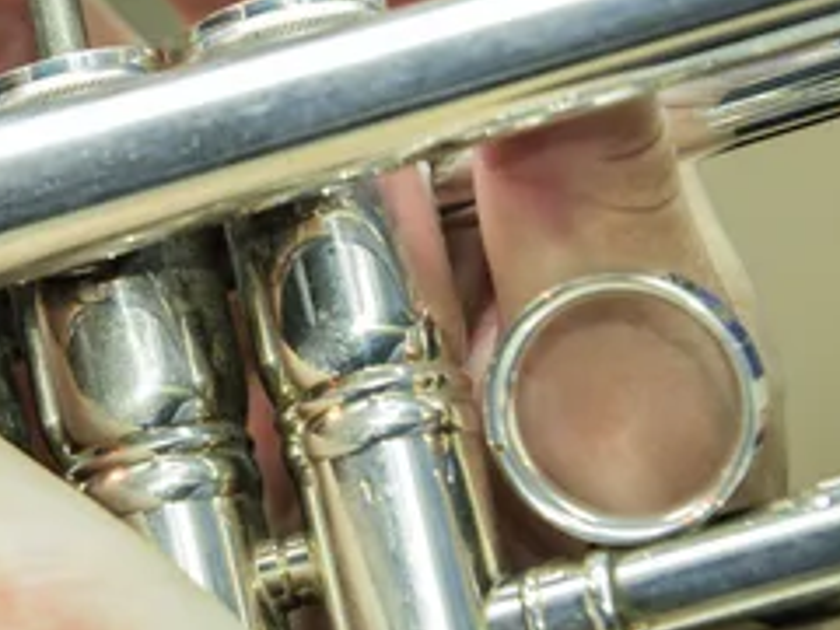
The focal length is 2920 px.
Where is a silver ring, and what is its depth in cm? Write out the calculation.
Position in the image: (533, 474)
Endpoints: (495, 456), (757, 355)
Span in the image = √((757 − 495)² + (456 − 355)²) = 281 px
Physical span ≈ 2.7 cm
Depth = focal length × physical span ÷ span in the image = 2920 × 2.7 ÷ 281 = 28.1 cm
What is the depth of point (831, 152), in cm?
37.4
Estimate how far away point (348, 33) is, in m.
0.26
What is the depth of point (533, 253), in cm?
29.1
